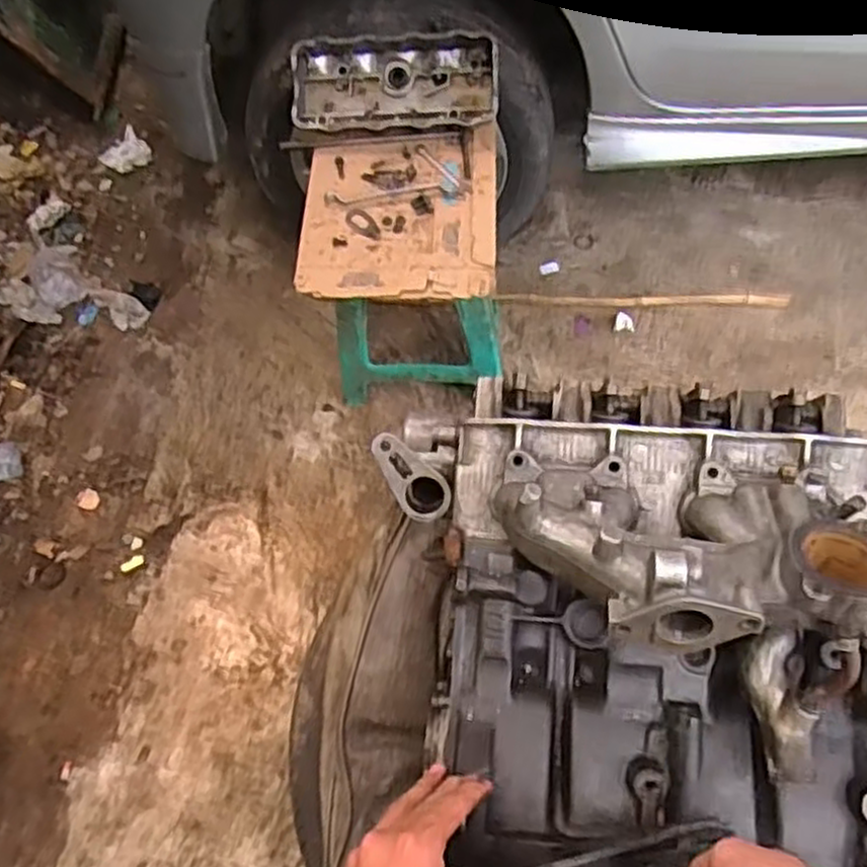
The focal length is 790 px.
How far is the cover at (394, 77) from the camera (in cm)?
126.5
